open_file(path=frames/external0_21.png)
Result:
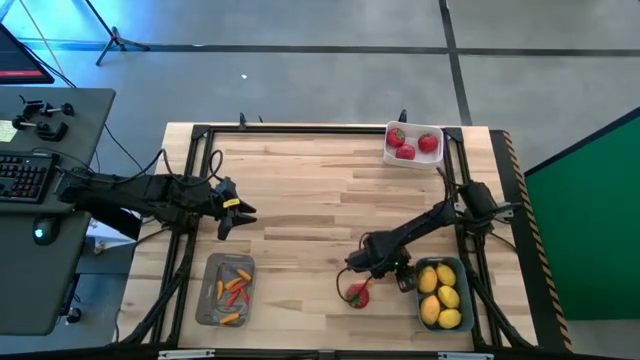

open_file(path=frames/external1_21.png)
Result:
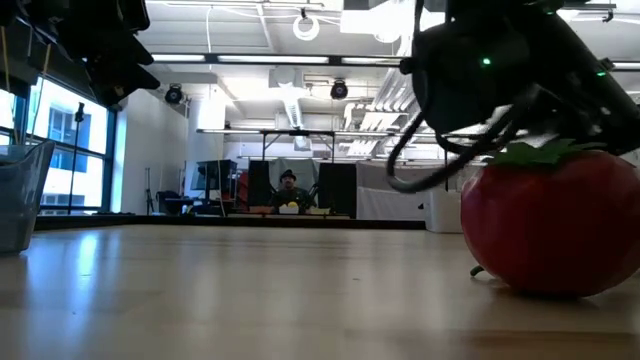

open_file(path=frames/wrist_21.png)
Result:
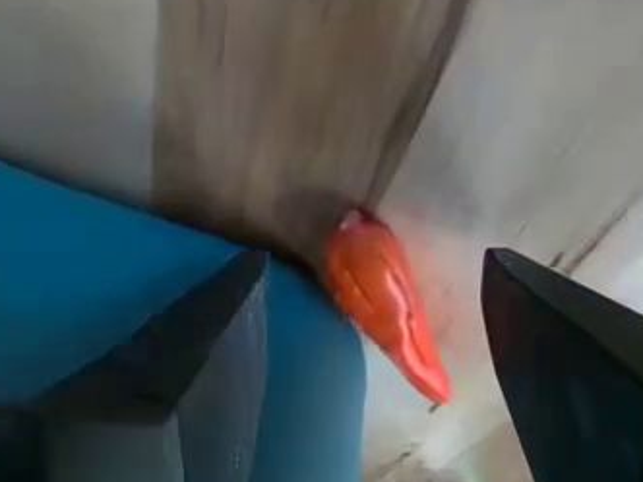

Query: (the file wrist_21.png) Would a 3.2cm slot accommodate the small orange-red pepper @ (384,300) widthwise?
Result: Yes.
